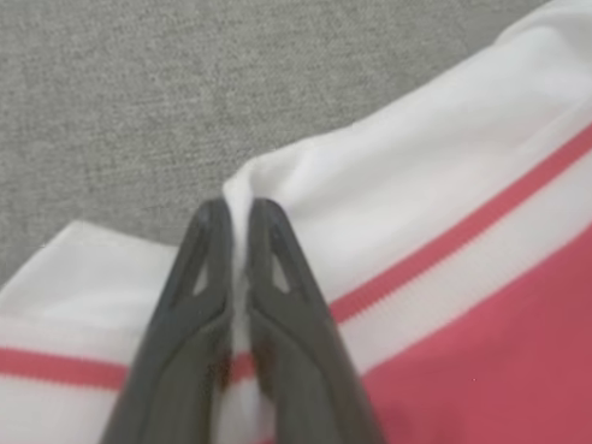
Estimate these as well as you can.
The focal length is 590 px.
[request] What's the distance to the point at [504, 349] from the camera position? Roughly is fine. Reply in plain English.
[reply] In this image, the depth of the point at [504, 349] is roughly 10 cm.
[request] quick q: the point at [324, 212] under 4 cm from the cam? Answer yes or no.
[reply] no
[request] whether the point at [234, 41] is farther from the viewer than the point at [4, 294]
Answer yes or no.
[reply] yes
[request] Report the depth value at the point at [576, 330]. Roughly is fine. Reply in plain English.
[reply] The scene depth at the point at [576, 330] is 11 cm.
[request] Is the point at [166, 209] more than 20 cm from where the picture was taken? Answer yes or no.
[reply] no
